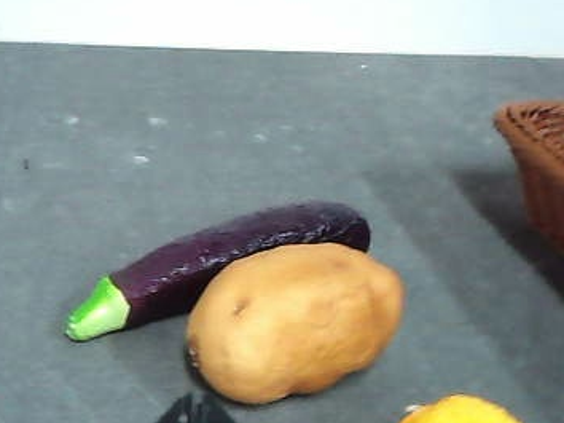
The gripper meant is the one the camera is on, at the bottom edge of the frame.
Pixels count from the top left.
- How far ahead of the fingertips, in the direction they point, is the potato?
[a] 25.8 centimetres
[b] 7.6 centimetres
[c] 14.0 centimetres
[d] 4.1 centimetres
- c
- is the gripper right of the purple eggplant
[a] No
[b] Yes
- b
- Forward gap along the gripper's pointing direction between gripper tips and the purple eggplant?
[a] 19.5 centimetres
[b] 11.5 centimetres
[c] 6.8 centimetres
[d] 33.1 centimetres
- a
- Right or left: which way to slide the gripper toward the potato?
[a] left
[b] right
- b
